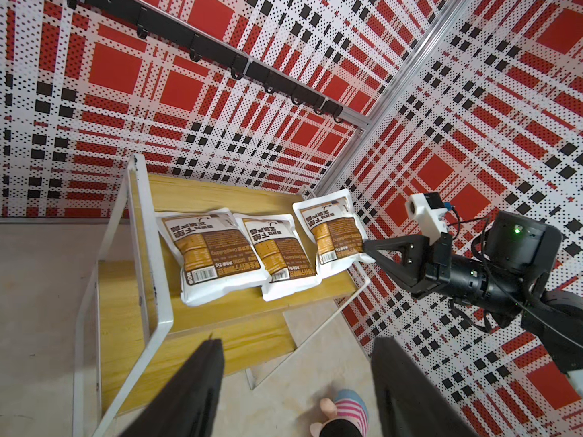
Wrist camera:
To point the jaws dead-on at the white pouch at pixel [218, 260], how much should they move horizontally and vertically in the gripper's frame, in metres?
The gripper should go 0.077 m left and 0.086 m down.
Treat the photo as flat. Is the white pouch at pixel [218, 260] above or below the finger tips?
In the photo, the white pouch at pixel [218, 260] is above the finger tips.
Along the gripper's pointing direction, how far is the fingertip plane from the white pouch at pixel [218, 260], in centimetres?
15.3 cm forward.
